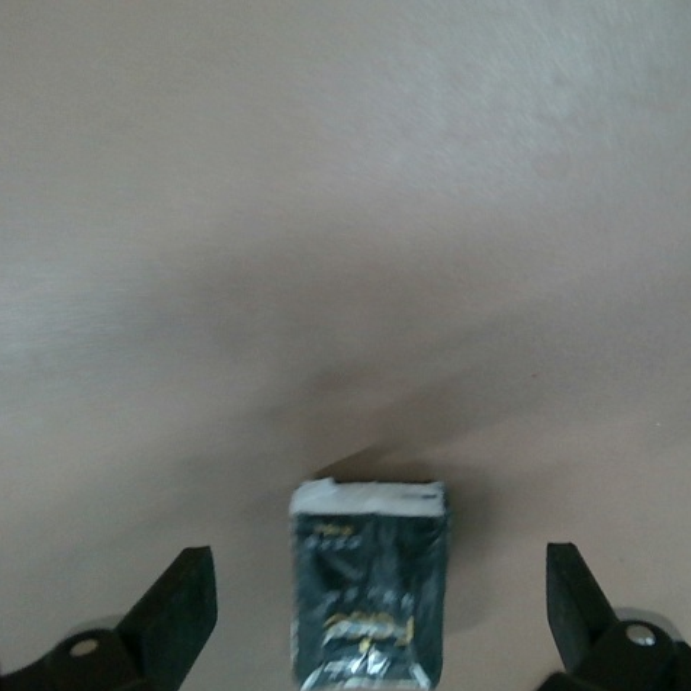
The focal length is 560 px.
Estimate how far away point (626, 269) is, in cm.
18.8
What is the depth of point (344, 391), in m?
0.201
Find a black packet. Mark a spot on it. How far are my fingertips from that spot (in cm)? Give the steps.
Where the fingertips would meet: at (381, 555), depth ≈ 16.4 cm
Black packet: at (368, 540), depth ≈ 19.0 cm
Forward = object depth - fingertip depth = 19.0 - 16.4 = 2.6 cm
Right of the fingertips ≈ -0.6 cm
Down from the fingertips ≈ 0.5 cm
Straight-line distance = √(forward² + right² + down²) = √(2.6² + (-0.6)² + 0.5²) = 2.7 cm
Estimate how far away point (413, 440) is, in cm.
20.6
